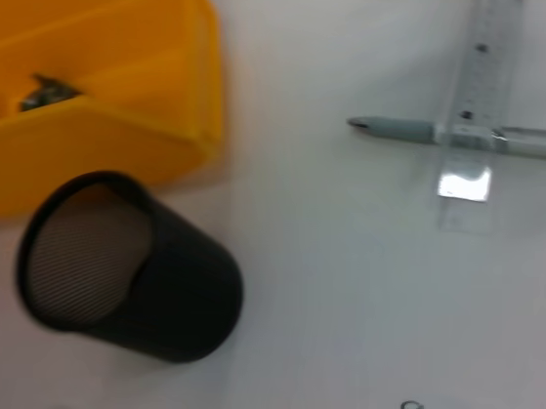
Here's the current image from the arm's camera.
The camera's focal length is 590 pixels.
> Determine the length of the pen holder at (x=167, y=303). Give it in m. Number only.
0.127
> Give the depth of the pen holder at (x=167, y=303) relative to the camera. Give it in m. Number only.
0.297
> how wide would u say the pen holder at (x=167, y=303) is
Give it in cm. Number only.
7.4
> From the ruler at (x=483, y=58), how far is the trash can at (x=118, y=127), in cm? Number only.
22.0
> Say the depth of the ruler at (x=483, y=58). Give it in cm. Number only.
36.3
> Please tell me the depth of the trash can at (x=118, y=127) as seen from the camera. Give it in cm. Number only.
33.5
